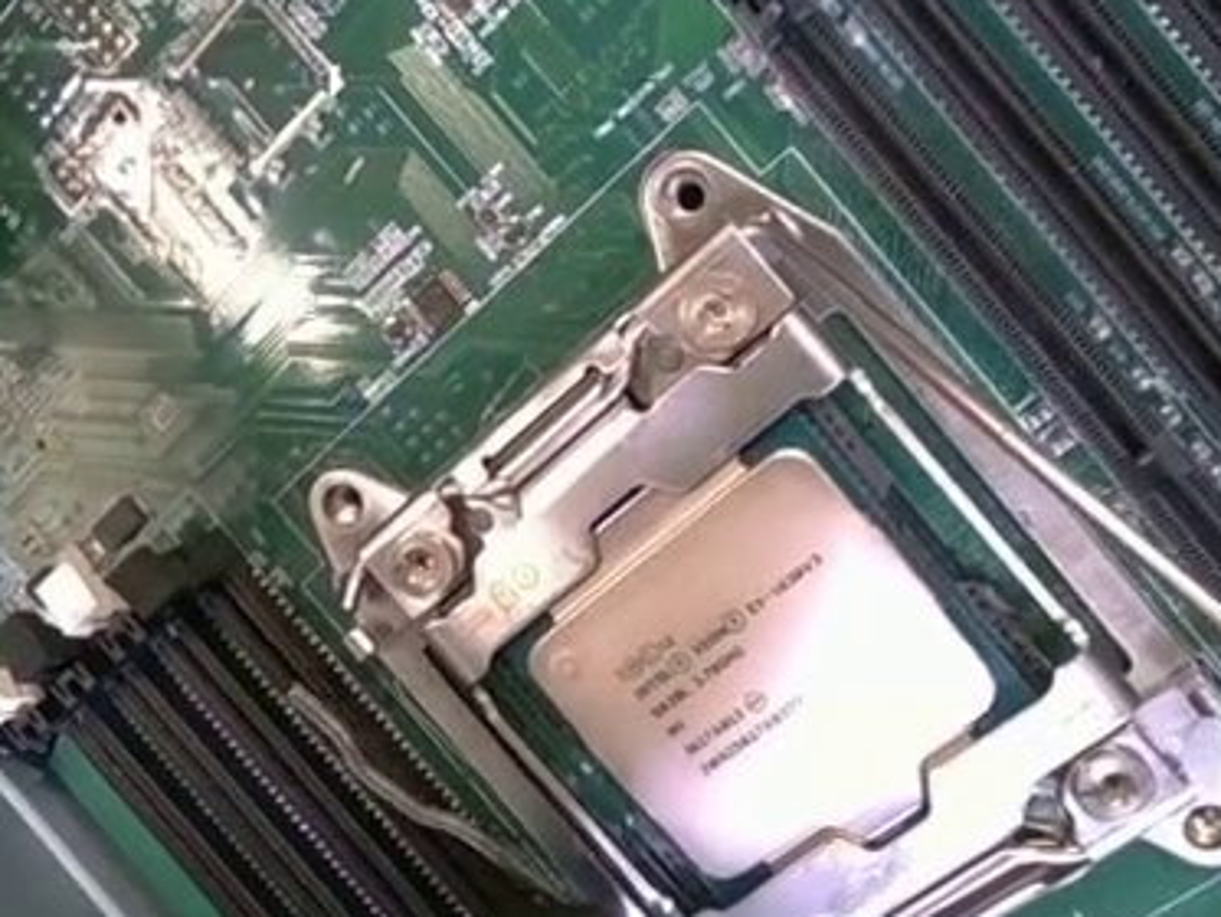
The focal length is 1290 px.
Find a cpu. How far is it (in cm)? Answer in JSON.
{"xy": [777, 699], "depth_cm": 15.2}
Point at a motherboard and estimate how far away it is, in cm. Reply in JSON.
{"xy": [214, 168], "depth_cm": 16.2}
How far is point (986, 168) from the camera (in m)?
0.14
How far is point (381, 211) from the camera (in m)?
0.16
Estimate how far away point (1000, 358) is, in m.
0.14
